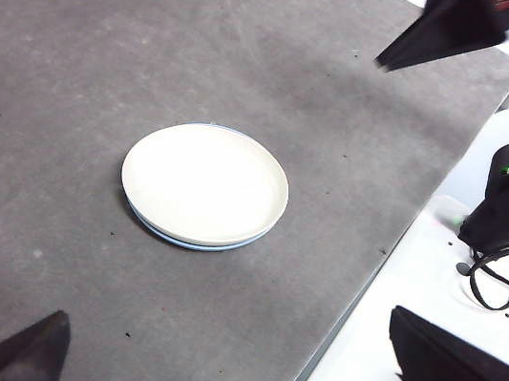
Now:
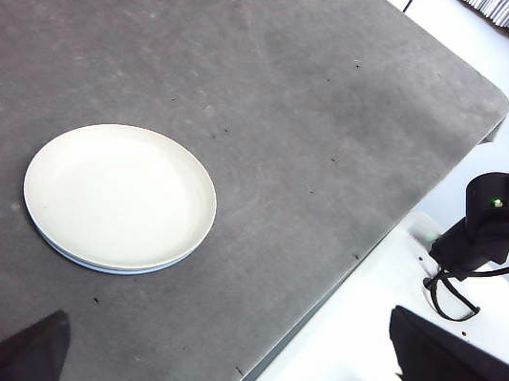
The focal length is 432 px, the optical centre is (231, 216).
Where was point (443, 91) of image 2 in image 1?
[448, 66]
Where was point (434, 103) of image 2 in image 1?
[440, 80]
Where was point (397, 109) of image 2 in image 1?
[403, 92]
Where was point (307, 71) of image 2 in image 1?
[305, 70]
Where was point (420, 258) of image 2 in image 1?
[450, 243]
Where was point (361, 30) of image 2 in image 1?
[354, 18]
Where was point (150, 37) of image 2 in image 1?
[145, 64]
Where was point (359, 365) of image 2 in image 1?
hidden
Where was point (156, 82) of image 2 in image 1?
[156, 107]
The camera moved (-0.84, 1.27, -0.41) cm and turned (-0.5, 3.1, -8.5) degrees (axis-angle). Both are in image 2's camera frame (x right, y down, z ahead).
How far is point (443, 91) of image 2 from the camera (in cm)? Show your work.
In image 1: (448, 66)
Lens distortion: small
Without the rotation = (448, 66) rotated by (0.5, -3.1, 8.5) degrees = (439, 97)
Disparity in y = 97 − 91 = 6 px, too small to triangulate
Depth ≈ 83.8 cm
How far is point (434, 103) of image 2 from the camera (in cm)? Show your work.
In image 1: (440, 80)
Lens distortion: small
Without the rotation = (440, 80) rotated by (0.5, -3.1, 8.5) degrees = (430, 109)
Disparity in y = 109 − 103 = 6 px, too small to triangulate
Depth ≈ 80.3 cm
